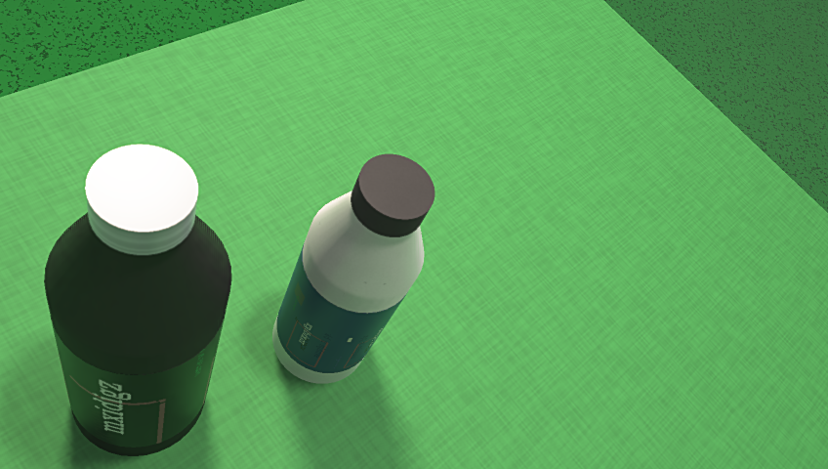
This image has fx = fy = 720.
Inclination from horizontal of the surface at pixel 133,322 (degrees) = 64
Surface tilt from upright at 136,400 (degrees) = 0
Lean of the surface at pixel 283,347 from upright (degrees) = 0
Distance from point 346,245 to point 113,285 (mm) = 92
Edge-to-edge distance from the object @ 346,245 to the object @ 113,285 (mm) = 37
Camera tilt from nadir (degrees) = 37
